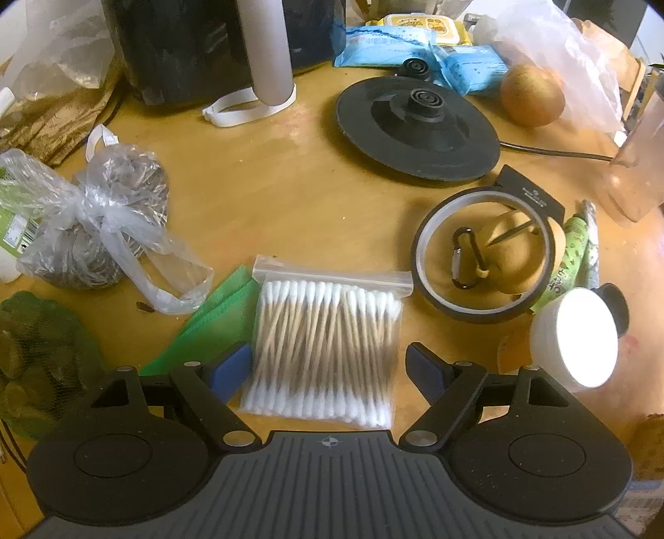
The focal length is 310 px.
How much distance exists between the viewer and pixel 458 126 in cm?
21.0

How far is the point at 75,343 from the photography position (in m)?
0.129

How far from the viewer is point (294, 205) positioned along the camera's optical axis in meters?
0.194

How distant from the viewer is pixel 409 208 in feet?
0.637

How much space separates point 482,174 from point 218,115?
21.6 cm

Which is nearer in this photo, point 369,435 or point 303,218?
point 369,435

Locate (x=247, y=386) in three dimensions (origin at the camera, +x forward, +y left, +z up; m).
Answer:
(0.127, 0.037, -0.052)

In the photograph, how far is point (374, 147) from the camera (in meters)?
0.201

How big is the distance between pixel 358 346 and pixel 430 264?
0.237 ft

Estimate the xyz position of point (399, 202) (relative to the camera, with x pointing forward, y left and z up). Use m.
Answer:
(0.196, -0.048, 0.046)

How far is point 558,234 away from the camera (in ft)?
0.480

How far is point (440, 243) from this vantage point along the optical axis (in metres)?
0.182

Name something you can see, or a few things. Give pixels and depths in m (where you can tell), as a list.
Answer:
- green tube (571, 259): 0.161 m
- tape ring (484, 253)
- white-lidded jar (581, 344): 0.098 m
- green net bag (37, 353)

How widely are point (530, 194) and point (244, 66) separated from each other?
0.258 meters

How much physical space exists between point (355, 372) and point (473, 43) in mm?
410

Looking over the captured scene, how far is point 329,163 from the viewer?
21.1 cm

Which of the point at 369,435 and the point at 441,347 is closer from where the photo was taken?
the point at 369,435
